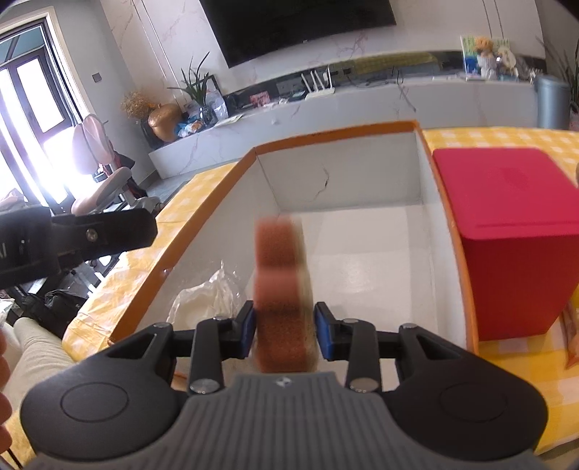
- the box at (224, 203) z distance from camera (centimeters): 27.4
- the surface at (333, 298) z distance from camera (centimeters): 25.2
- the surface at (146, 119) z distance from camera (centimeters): 194.9
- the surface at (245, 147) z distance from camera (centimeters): 184.6
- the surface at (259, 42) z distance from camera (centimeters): 141.5
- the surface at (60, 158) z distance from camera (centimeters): 205.5
